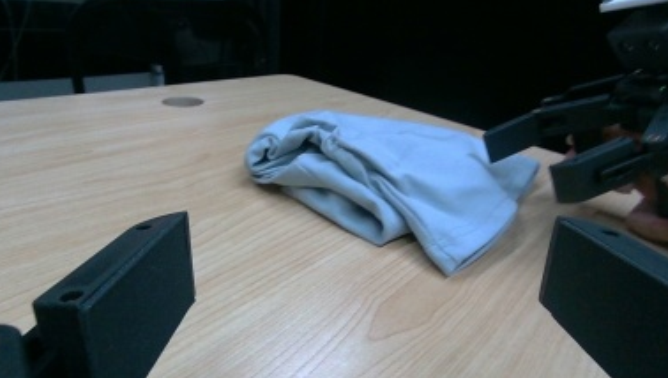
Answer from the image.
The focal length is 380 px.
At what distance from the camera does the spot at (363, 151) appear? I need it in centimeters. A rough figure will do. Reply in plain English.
From where the picture was taken, the spot at (363, 151) is about 25 cm away.

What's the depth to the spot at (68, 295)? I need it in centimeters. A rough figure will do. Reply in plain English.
Looking through the camera, the spot at (68, 295) is about 6 cm away.

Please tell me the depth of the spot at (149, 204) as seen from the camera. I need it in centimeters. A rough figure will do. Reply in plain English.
Looking through the camera, the spot at (149, 204) is about 25 cm away.

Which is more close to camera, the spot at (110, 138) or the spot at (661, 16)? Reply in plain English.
Comparing how far the spot at (110, 138) and the spot at (661, 16) are from the camera, the nearer is the spot at (661, 16).

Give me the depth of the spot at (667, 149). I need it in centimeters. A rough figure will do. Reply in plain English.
The camera is separated from the spot at (667, 149) by 18 cm.

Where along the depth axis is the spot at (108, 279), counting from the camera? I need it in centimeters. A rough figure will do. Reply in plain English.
The photo places the spot at (108, 279) at a depth of 6 cm.

